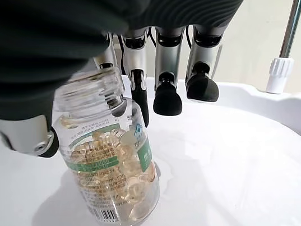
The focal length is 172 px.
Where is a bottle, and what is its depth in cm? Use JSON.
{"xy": [112, 168], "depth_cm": 8.7}
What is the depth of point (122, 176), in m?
0.09
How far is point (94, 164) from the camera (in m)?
0.08
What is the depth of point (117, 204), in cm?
9.2
